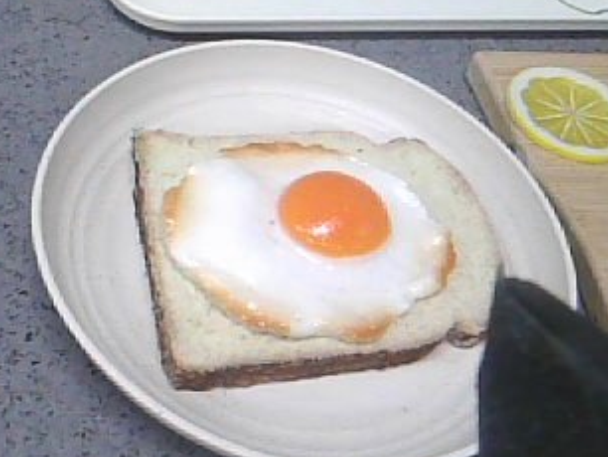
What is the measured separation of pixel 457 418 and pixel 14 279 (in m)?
0.156

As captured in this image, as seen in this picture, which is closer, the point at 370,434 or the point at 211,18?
the point at 370,434

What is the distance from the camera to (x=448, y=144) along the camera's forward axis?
1.339ft

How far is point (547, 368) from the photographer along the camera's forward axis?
97 millimetres

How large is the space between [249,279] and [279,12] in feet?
0.630

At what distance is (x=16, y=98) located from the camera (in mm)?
394

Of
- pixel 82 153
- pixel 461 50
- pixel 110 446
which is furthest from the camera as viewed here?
pixel 461 50

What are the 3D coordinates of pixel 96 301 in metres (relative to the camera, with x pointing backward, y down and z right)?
(-0.330, 0.025, -0.070)

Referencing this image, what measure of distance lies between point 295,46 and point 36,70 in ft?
0.367

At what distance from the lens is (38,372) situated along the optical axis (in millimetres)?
316

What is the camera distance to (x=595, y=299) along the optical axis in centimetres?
38.6

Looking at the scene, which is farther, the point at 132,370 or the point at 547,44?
the point at 547,44

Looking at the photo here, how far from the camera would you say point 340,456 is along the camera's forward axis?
31.4 cm

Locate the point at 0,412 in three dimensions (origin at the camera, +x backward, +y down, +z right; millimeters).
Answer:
(-304, 57, -94)

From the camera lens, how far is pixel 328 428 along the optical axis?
0.325 metres

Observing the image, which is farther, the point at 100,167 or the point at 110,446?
the point at 100,167

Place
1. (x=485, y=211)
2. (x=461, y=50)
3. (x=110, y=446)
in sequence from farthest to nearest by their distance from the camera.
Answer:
(x=461, y=50)
(x=485, y=211)
(x=110, y=446)

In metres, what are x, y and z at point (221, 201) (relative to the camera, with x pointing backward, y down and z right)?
(-0.344, -0.009, -0.029)

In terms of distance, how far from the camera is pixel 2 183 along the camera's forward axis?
0.363 m

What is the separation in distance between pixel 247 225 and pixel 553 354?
0.248m

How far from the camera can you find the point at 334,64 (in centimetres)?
41.8

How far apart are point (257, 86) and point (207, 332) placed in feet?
0.441

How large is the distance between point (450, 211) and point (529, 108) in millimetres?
88
